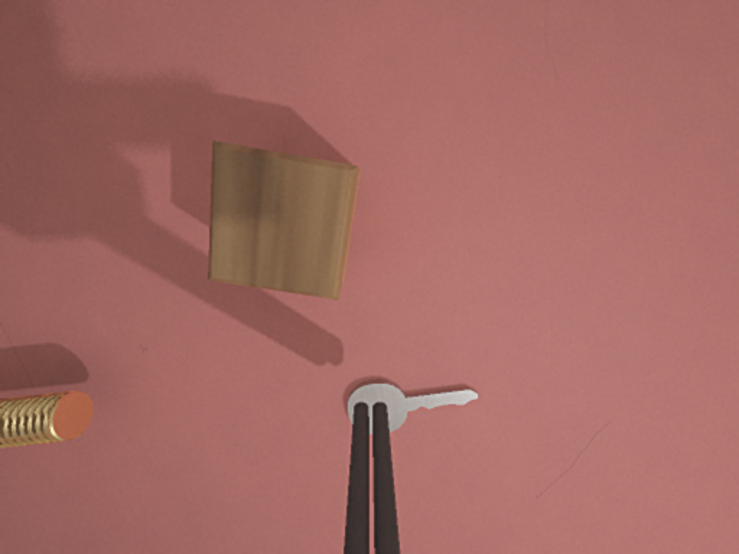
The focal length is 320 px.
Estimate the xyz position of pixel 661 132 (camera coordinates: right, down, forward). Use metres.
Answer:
(0.093, -0.046, 0.103)

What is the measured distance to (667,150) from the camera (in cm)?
10.5

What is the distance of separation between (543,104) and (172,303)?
0.466 ft

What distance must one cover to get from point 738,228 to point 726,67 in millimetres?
53

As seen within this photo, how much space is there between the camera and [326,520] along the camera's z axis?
0.15m

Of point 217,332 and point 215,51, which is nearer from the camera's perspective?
point 215,51

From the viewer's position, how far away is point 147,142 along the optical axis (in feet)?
0.34

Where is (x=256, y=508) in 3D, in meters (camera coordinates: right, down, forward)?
(-0.050, 0.103, 0.144)

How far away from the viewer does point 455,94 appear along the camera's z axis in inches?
3.93

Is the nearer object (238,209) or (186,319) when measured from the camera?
(238,209)

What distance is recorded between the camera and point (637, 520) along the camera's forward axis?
0.484 ft

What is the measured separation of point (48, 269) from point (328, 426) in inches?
4.61

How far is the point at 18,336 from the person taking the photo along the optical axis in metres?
0.12

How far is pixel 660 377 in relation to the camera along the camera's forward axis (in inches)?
5.02

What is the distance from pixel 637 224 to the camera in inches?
4.37

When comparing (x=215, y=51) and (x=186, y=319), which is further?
(x=186, y=319)

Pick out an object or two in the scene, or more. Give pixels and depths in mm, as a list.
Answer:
- key (401, 400): 126 mm
- cube (280, 220): 77 mm
